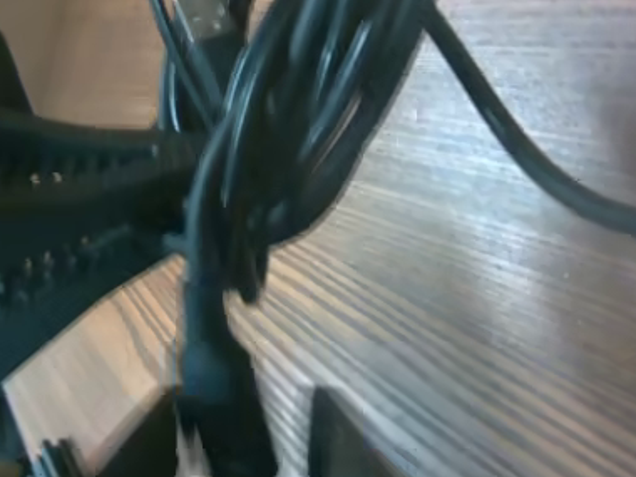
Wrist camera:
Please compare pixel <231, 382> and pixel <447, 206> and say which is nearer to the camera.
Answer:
Pixel <231, 382>, it seems.
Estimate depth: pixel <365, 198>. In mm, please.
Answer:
About 248 millimetres from the camera.
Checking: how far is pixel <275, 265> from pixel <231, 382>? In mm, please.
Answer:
The distance is about 189 millimetres.
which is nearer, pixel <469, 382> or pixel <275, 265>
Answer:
Pixel <469, 382> is closest.
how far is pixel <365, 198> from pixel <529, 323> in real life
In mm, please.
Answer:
~89 millimetres
